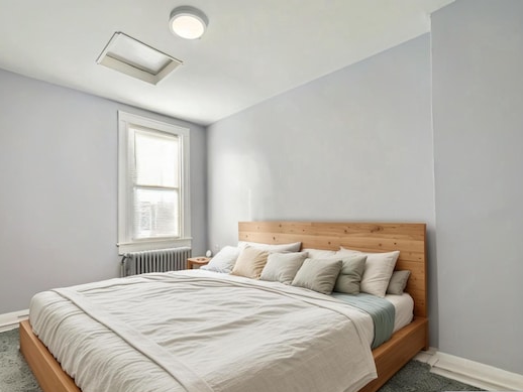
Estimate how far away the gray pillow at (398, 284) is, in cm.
230.7
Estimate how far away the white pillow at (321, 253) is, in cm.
278.1
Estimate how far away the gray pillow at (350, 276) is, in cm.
231.2
